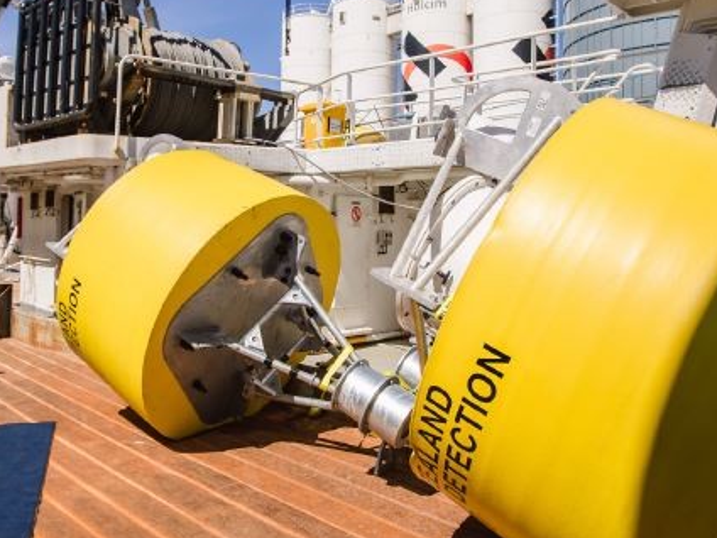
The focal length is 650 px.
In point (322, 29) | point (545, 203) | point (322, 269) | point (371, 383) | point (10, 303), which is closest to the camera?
point (545, 203)

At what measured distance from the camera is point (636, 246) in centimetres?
245

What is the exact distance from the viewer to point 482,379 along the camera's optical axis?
2.66 meters

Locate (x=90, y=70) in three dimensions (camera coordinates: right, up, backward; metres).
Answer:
(-3.54, 2.62, -8.13)

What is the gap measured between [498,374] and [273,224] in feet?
8.88

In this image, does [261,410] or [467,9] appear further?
[467,9]

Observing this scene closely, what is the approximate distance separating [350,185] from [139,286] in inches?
199

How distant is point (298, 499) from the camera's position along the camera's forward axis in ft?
13.5

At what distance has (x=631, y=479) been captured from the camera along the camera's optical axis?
2306 millimetres

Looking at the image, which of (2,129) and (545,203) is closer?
(545,203)

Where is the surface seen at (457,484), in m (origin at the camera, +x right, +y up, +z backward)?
(0.41, -0.91, -2.84)

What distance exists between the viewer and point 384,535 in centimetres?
372

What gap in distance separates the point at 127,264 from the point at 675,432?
3.63m

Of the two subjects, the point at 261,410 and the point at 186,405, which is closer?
the point at 186,405

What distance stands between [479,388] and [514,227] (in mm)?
658

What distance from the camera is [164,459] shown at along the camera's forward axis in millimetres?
4626

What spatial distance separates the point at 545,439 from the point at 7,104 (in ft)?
34.4

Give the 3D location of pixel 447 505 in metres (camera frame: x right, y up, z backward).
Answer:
(0.54, -1.48, -4.23)

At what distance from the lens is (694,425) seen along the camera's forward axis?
7.58ft

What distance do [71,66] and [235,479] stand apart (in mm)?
6735

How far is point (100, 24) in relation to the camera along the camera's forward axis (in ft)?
26.9

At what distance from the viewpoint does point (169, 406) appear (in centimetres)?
477

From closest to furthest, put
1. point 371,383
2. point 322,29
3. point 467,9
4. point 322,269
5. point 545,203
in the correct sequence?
point 545,203 < point 371,383 < point 322,269 < point 467,9 < point 322,29
